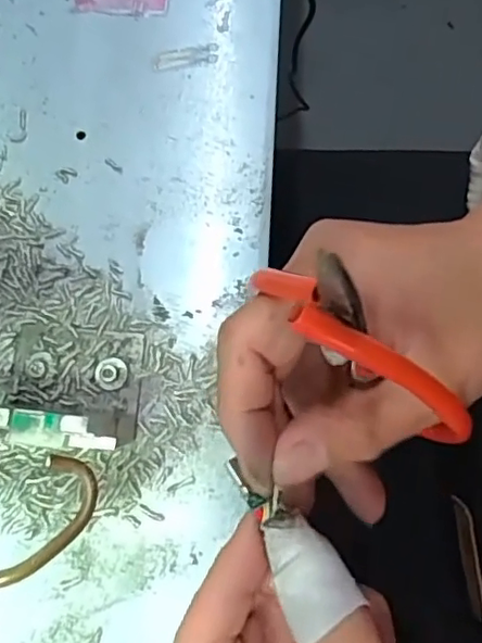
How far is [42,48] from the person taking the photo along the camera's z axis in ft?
0.873

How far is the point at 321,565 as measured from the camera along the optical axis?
0.561ft

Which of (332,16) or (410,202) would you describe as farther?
(332,16)

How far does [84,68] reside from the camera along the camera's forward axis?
0.870 ft

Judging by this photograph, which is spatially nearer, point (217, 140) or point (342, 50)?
point (217, 140)

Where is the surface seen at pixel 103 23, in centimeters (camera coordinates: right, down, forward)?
(-6.1, -13.4, 26.7)

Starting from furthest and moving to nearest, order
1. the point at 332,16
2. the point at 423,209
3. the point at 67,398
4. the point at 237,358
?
the point at 332,16 → the point at 423,209 → the point at 67,398 → the point at 237,358

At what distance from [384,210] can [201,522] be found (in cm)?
32.2

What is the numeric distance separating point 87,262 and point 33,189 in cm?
4.0

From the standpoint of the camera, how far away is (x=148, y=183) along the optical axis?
259 mm

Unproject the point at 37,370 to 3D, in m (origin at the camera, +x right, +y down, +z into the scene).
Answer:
(-0.077, 0.017, 0.246)

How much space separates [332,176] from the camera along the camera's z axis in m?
0.504

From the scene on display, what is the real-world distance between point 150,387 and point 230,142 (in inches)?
4.14

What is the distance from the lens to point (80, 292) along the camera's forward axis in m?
0.254

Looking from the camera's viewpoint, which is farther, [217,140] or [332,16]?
[332,16]

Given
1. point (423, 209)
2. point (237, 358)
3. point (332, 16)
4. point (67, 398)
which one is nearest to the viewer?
point (237, 358)

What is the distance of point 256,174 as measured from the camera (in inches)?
10.20

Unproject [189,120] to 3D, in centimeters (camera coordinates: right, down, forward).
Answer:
(-2.2, -8.7, 26.2)

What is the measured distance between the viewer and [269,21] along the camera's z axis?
0.264 m

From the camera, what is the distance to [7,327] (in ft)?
0.830

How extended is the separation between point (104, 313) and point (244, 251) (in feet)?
0.200

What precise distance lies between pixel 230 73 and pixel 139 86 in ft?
0.132

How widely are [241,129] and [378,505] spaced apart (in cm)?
15.4
